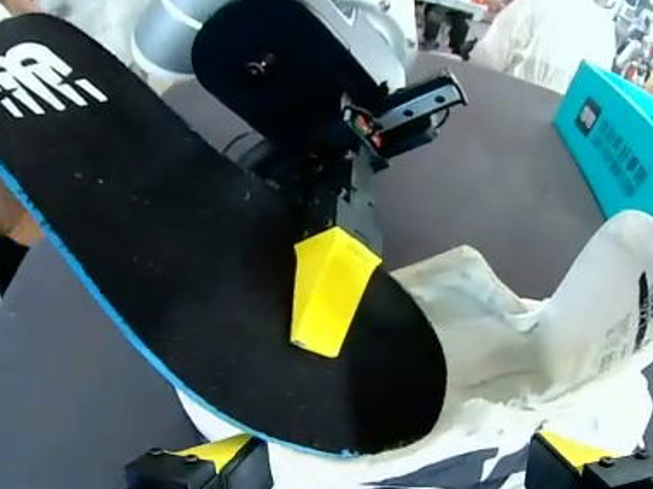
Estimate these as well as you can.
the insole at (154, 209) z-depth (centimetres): 9.0
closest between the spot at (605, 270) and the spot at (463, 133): spot at (605, 270)
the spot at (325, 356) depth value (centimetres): 12.0
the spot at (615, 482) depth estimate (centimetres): 4.4
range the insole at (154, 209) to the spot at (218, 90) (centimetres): 9.0
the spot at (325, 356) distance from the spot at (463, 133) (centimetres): 42.3
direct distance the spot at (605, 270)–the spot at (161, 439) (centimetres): 25.3
